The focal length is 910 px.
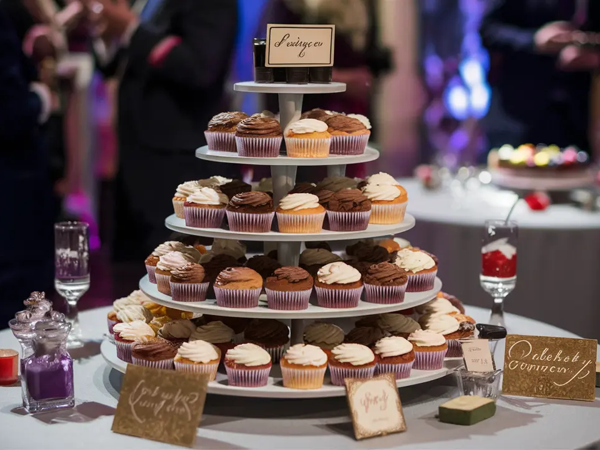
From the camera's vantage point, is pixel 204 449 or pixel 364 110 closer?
pixel 204 449

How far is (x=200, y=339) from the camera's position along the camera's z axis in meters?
2.12

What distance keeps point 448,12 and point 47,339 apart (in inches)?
314

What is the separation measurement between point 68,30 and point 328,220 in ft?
14.2

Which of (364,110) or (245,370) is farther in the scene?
(364,110)

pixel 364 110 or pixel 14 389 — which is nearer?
pixel 14 389

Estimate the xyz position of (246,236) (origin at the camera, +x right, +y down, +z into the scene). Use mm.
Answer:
(-121, 26, 2059)

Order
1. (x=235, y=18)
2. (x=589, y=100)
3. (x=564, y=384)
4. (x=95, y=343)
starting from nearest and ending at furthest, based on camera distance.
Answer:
(x=564, y=384)
(x=95, y=343)
(x=235, y=18)
(x=589, y=100)

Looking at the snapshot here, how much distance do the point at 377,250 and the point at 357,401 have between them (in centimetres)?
54

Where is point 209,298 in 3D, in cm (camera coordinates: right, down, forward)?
(-23, 19, 233)

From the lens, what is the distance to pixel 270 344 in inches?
83.9

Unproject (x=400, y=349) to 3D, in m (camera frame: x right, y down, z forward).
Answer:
(0.23, 0.28, 2.06)

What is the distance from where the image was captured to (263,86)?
2.15m

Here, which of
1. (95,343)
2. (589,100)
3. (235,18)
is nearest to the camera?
(95,343)

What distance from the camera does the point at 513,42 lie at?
213 inches

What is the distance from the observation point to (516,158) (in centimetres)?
469

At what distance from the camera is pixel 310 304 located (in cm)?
218

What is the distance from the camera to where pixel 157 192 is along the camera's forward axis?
15.9ft

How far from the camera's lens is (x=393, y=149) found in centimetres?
1023

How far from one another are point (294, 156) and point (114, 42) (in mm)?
3326

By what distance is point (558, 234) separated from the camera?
393 centimetres

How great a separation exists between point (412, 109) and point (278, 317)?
8.20 metres

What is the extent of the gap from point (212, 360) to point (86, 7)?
430 centimetres
